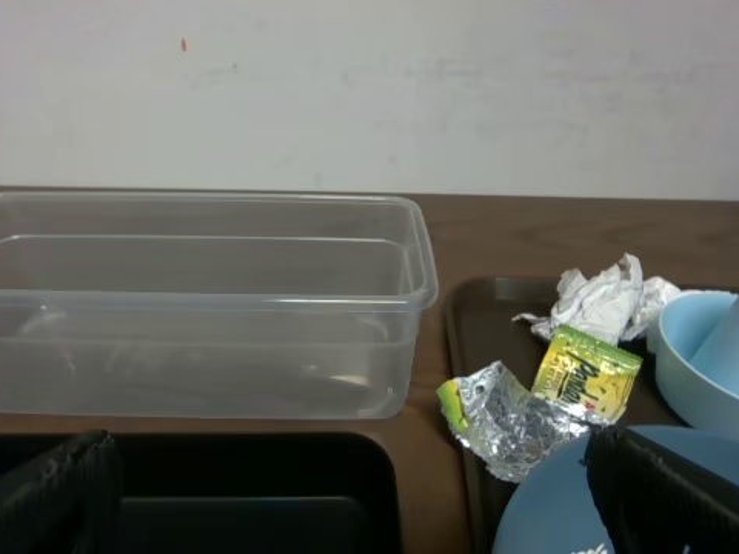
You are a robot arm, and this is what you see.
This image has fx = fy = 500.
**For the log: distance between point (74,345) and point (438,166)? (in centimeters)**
~44.0 cm

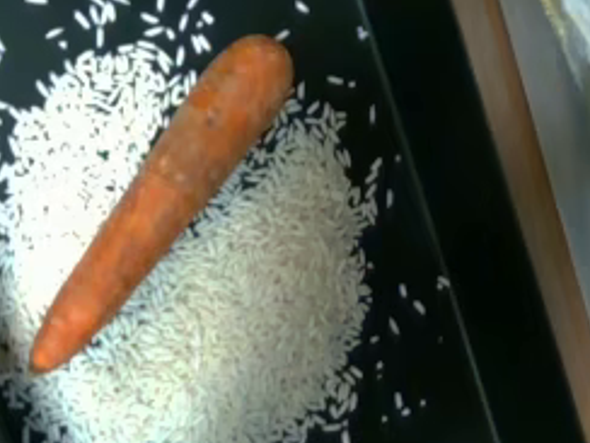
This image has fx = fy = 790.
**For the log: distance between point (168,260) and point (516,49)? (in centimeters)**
~16.8 cm

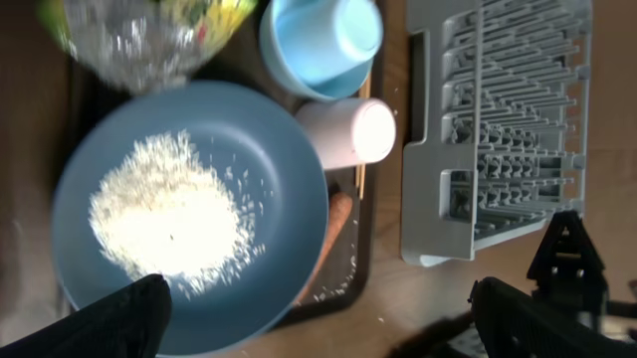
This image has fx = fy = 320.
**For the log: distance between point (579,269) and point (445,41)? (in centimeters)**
~29.8 cm

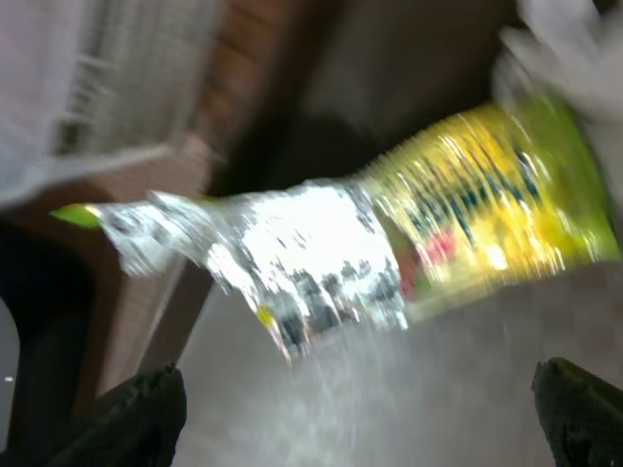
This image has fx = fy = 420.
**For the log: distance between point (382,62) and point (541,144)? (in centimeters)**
~5.8 cm

